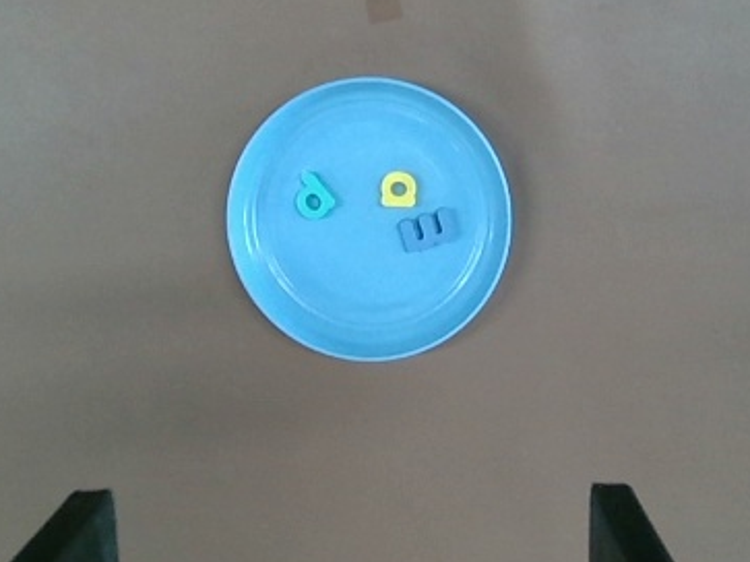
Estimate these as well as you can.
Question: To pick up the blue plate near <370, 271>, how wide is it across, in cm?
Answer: 19.7 cm, roughly.

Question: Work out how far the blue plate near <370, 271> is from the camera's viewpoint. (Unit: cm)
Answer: About 57.8 cm.

